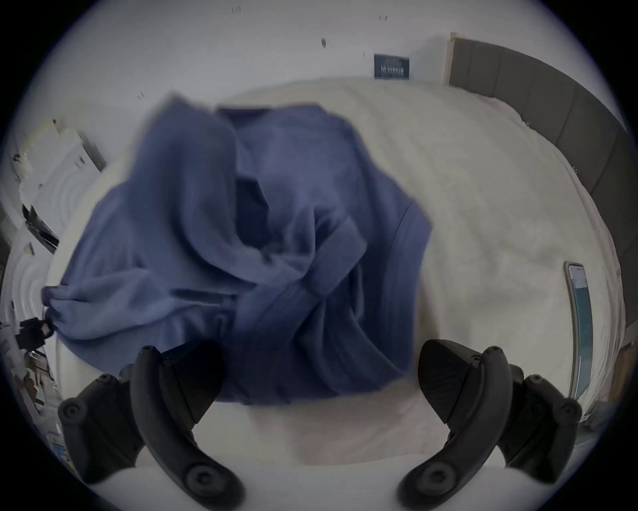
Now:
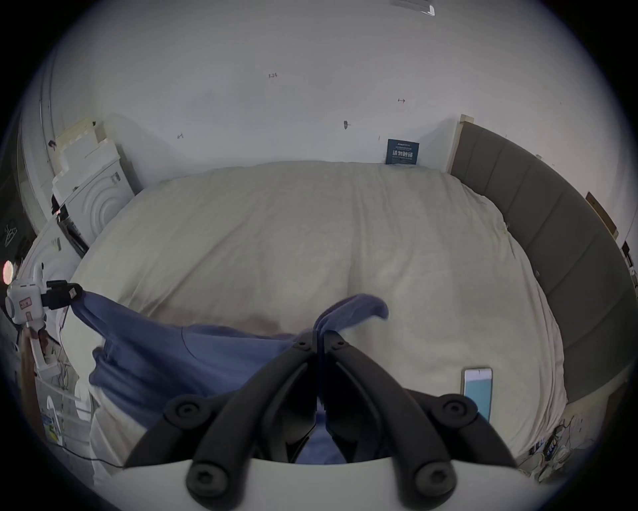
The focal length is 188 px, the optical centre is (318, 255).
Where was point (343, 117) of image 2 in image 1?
[320, 35]
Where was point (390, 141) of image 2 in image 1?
[376, 57]
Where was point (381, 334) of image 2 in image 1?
[453, 196]
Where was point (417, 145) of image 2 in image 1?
[407, 60]
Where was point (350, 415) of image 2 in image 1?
on the gripper
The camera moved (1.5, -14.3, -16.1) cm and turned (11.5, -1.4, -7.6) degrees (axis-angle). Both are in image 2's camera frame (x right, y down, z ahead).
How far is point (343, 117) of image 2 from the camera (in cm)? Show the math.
In image 1: (320, 35)
Lens distortion: too large to triangulate
Depth by eye ≈ 75.9 cm
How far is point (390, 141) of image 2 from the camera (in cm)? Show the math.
In image 1: (376, 57)
Lens distortion: too large to triangulate
Depth by eye ≈ 81.8 cm
